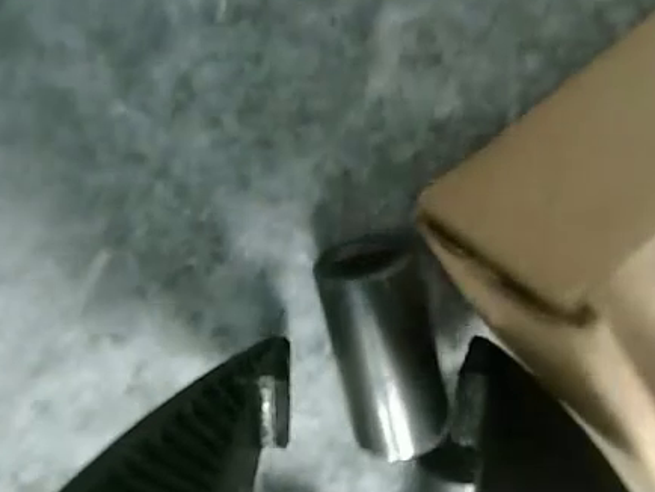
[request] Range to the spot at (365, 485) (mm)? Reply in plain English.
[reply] Measured from the camera, the spot at (365, 485) is 147 millimetres away.
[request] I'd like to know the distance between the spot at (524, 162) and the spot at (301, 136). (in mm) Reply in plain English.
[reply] The distance from the spot at (524, 162) to the spot at (301, 136) is 40 millimetres.
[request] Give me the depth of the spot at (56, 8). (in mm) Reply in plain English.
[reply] Along the camera's viewing axis, the spot at (56, 8) is 111 millimetres out.
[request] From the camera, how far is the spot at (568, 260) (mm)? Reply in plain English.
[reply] In camera coordinates, the spot at (568, 260) has a depth of 89 millimetres.
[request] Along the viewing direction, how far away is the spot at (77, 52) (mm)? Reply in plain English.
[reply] The camera sees the spot at (77, 52) at a depth of 114 millimetres.
